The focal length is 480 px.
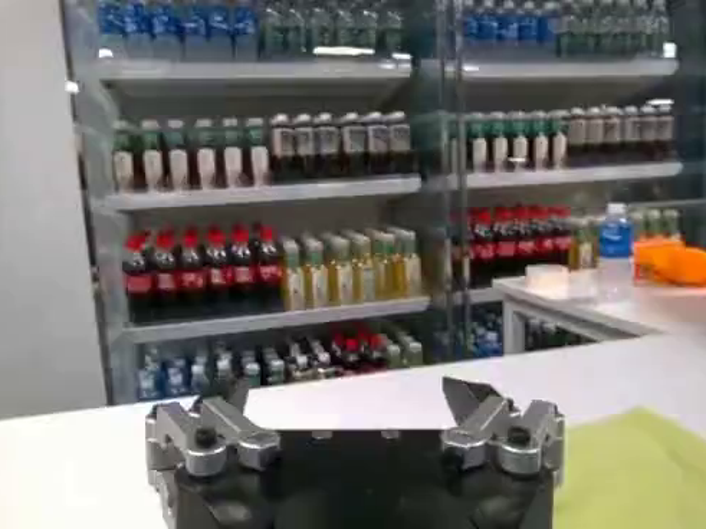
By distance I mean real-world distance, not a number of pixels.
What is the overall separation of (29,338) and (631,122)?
2.33 metres

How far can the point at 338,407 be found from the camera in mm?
577

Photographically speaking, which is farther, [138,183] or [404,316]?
[404,316]

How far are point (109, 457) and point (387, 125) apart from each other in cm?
122.1

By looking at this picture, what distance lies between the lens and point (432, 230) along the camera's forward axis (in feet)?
4.69

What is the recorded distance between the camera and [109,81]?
127.2 cm

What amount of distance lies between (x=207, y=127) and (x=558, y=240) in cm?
117.2

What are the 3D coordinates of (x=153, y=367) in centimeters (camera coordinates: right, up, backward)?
(-61.1, -31.4, -140.1)

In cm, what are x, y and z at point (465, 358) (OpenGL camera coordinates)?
(32.5, -27.6, -141.3)

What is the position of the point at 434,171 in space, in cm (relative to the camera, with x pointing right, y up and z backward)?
(23.4, 26.8, -139.6)

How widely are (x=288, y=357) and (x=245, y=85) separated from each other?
0.83 metres

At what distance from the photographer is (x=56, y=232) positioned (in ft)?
5.63

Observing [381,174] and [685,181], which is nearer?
[381,174]

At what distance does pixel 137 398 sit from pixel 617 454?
122.5 cm

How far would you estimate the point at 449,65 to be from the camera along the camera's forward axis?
132.6cm

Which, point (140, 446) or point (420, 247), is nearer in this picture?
point (140, 446)

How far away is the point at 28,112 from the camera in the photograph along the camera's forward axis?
1659 millimetres

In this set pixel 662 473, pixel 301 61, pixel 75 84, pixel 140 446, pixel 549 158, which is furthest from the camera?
pixel 549 158

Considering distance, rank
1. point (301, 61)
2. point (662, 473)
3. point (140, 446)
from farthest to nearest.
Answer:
point (301, 61) > point (140, 446) > point (662, 473)

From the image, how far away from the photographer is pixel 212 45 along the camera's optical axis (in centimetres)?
132.1

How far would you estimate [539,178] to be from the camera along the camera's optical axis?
1.57m

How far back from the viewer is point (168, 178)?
1.30 metres

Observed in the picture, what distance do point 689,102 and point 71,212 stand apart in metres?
2.26
